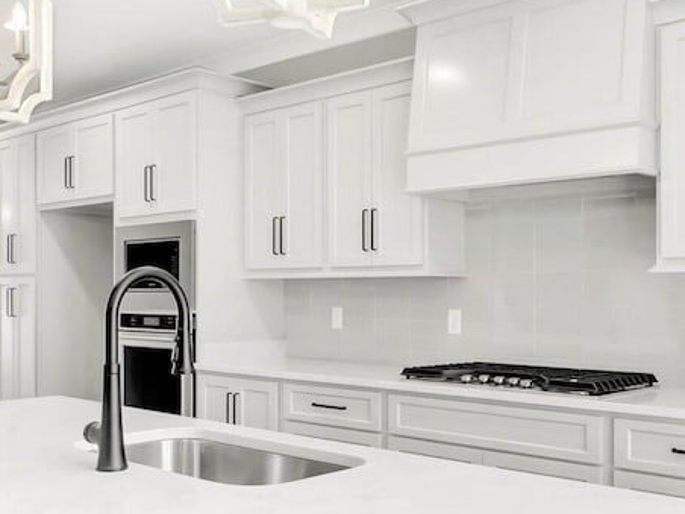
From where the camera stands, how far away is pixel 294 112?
4362 mm

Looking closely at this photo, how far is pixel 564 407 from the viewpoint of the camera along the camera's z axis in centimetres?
292

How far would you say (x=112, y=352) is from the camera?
1.86 m

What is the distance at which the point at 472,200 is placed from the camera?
392 cm

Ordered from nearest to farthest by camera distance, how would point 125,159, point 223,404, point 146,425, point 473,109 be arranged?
point 146,425, point 473,109, point 223,404, point 125,159

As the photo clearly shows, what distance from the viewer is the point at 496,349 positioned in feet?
12.6

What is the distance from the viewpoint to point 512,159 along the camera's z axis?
3.28 meters

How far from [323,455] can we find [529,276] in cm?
193

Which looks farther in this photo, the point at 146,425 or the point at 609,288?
the point at 609,288

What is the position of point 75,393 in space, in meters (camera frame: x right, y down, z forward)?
(-1.82, 0.93, 5.95)

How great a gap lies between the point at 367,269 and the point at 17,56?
2.07m

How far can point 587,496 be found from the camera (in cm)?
161

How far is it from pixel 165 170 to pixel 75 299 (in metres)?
1.70

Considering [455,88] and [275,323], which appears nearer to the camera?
[455,88]

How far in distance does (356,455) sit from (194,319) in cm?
267

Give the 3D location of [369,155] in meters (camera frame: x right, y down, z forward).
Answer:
(0.12, -0.47, 3.99)

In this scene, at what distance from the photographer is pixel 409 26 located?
4074 mm

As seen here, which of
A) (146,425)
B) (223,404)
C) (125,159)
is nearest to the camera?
(146,425)

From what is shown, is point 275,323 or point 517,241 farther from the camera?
point 275,323

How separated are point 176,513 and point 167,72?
4.22 m

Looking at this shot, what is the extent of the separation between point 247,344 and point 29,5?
8.81 feet

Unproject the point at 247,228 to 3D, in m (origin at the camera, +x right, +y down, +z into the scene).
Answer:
(-0.50, -0.15, 4.62)

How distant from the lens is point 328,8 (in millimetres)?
1609
